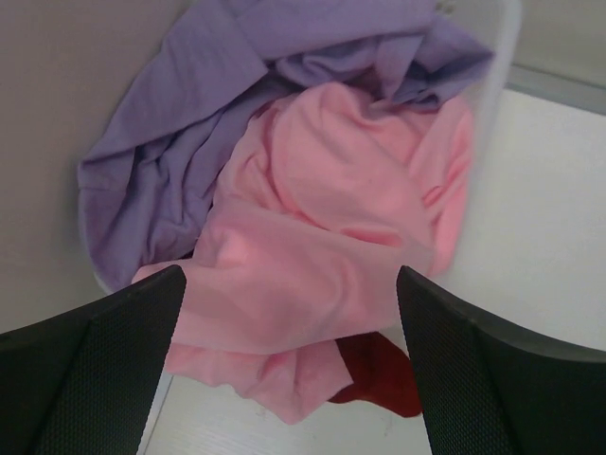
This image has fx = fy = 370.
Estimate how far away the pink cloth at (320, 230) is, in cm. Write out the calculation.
Real span ≈ 26.3 cm
Edge pixels: (207, 383), (410, 109)
Span in the image = √((410 - 207)² + (383 - 109)²) = 341 px
Distance from the camera = focal length × real span / span in the image = 370 × 26.3 / 341 = 28.5 cm
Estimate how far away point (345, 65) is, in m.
0.296
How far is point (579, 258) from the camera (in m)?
0.363
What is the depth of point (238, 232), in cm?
26.7
